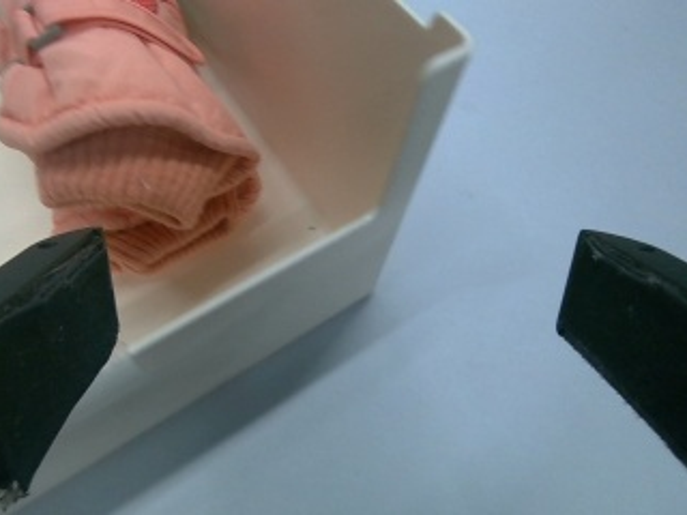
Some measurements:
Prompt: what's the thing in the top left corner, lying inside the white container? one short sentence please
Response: it's a folded pink piece of clothing with a ribbed edge.

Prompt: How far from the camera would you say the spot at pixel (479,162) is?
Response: About 28.0 centimeters.

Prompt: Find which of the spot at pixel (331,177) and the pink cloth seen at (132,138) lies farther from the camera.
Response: The spot at pixel (331,177).

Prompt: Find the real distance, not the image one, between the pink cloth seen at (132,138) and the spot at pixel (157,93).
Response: About 1.7 centimeters.

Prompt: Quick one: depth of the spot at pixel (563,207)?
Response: About 27.2 centimeters.

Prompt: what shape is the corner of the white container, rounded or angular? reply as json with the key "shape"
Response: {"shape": "angular"}

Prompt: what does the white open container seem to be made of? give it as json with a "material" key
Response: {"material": "plastic"}

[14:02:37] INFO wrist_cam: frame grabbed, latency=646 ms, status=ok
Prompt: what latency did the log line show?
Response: 646 ms

